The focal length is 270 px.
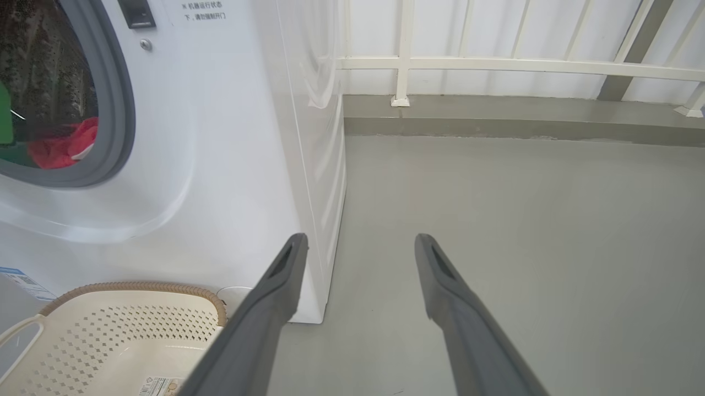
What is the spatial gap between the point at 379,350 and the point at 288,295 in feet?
1.46

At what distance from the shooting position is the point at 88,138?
33.3 cm

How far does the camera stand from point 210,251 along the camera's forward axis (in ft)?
1.17

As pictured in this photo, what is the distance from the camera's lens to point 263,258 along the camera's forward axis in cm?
35.6

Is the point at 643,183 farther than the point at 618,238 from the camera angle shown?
Yes

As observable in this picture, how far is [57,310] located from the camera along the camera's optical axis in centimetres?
38.7

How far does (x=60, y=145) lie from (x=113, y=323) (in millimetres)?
304

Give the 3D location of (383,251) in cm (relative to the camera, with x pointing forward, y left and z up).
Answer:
(63.4, -7.7, -7.7)

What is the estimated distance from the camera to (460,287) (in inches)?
3.20

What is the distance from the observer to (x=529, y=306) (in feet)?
1.70

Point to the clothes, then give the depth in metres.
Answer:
[66,145], 0.332 metres

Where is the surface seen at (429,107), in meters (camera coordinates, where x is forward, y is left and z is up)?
(1.110, -0.328, 0.464)

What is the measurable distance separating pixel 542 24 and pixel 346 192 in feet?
3.19

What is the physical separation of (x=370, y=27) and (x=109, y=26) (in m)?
1.04

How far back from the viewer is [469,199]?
768mm

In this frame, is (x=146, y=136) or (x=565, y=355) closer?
(x=146, y=136)

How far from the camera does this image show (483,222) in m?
0.70

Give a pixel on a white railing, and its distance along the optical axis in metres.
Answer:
(495, 64), 0.998 metres

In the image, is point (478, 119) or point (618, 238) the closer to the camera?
point (618, 238)

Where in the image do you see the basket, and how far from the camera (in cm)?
(127, 289), 41.3 cm
